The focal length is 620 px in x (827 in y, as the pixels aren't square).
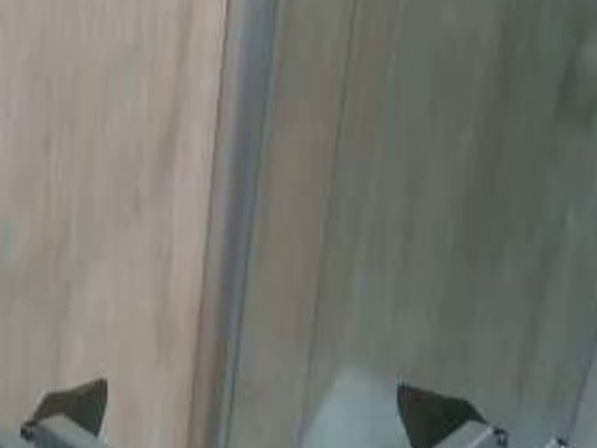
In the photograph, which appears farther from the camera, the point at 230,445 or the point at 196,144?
the point at 230,445

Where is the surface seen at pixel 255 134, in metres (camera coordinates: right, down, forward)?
(-0.048, -0.074, 0.668)

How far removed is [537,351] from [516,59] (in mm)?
216

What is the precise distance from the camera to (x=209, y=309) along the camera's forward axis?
2.283 feet

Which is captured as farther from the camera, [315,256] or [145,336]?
[315,256]

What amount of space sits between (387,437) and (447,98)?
0.292m

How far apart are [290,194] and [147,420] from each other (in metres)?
0.239

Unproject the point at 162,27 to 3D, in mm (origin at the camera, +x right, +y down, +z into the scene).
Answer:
(-110, -120, 485)

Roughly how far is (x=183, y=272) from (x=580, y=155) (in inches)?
15.06

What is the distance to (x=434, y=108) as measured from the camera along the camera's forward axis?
2.050 ft

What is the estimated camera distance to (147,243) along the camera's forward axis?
1.774 ft

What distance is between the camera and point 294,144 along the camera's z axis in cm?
67.5

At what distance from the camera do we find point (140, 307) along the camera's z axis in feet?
1.822

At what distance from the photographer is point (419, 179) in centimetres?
64.4

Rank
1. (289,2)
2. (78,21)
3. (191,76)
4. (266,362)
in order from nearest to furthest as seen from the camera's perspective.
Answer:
1. (78,21)
2. (191,76)
3. (289,2)
4. (266,362)

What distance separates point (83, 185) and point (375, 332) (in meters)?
0.370

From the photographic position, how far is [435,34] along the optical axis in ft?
2.002

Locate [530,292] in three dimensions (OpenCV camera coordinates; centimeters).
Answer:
(22.3, 5.0, 63.0)

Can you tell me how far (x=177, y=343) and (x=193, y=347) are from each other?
0.038 m

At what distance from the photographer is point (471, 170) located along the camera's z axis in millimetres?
626

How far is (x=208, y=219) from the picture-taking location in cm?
64.1

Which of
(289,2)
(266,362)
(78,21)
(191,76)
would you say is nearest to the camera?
(78,21)

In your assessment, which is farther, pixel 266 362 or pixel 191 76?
pixel 266 362
